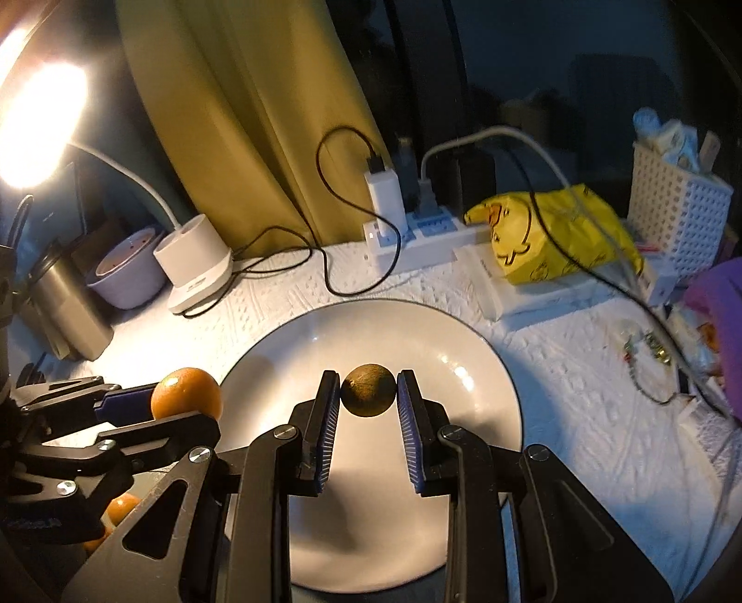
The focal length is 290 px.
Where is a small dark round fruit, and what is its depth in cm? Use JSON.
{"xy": [369, 391], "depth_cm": 11.4}
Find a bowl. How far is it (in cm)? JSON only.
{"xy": [128, 269], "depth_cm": 27.3}
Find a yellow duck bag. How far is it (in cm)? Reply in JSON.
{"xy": [568, 224], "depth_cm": 16.0}
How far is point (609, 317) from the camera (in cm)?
16.2
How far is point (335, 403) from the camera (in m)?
0.104
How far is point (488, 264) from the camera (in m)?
0.214
